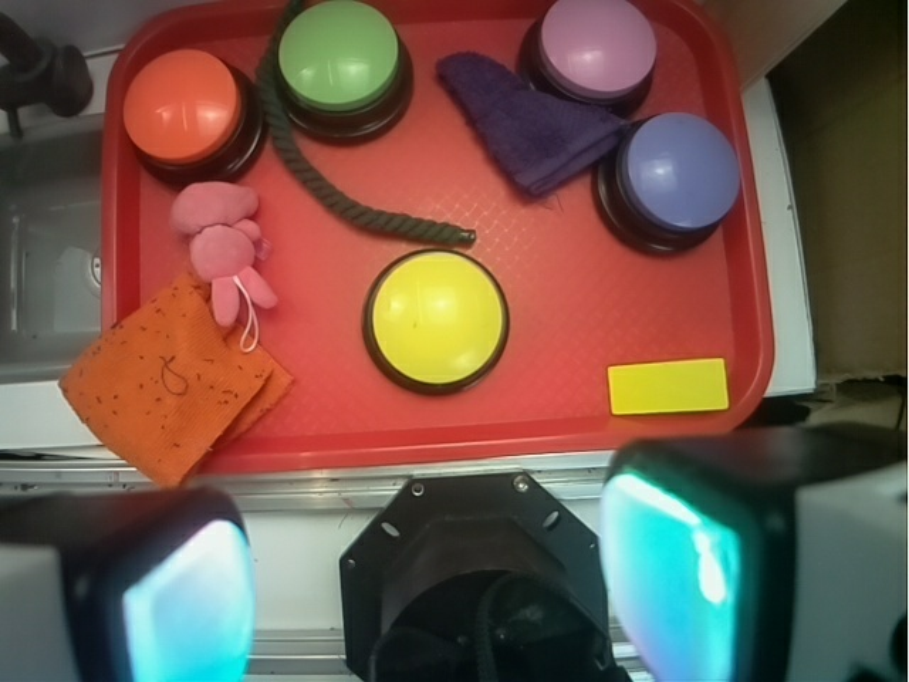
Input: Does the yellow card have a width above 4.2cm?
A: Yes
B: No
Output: B
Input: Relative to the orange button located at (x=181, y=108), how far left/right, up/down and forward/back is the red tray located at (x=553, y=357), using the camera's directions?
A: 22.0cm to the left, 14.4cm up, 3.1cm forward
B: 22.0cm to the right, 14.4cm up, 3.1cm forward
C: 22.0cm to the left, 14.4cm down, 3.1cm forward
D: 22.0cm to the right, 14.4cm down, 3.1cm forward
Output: D
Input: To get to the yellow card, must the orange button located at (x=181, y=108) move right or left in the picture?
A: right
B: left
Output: A
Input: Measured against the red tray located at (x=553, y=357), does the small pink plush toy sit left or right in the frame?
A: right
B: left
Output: B
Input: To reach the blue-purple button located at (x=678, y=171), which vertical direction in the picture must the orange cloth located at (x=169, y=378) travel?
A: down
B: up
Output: B
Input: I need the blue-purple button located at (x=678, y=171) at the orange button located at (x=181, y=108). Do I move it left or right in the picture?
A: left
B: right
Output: A
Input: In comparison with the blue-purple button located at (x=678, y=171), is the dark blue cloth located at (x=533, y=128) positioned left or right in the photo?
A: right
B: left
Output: B
